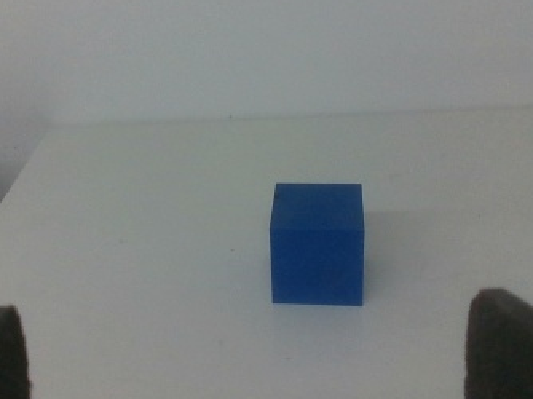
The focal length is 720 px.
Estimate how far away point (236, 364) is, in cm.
37.3
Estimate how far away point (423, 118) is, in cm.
63.0
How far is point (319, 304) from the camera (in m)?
0.410
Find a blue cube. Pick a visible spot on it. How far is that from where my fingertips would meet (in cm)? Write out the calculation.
Where the fingertips would meet: pixel (253, 354), depth ≈ 11.9 cm
Blue cube: pixel (318, 244), depth ≈ 38.9 cm
Forward = object depth − fingertip depth = 38.9 − 11.9 = 27.0 cm
Right of the fingertips ≈ 4.4 cm
Down from the fingertips ≈ 1.1 cm
Total distance = √(forward² + right² + down²) = √(27.0² + 4.4² + 1.1²) = 27.4 cm
